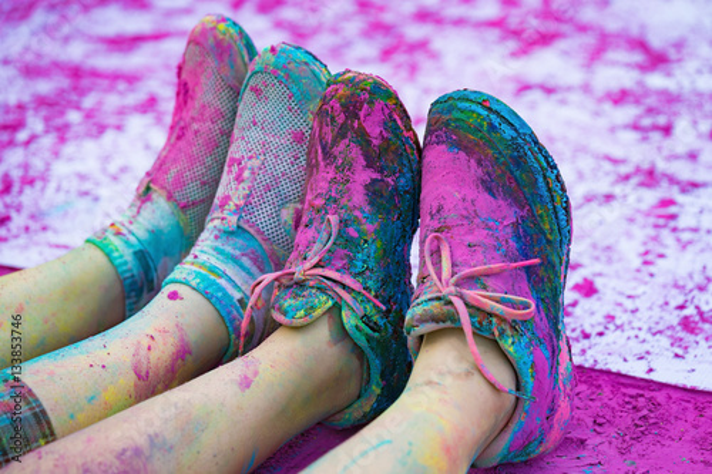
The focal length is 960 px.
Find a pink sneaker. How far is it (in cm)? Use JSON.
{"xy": [497, 259], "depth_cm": 63.1}
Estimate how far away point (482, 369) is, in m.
0.57
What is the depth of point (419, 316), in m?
0.60
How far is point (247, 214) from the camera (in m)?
0.74
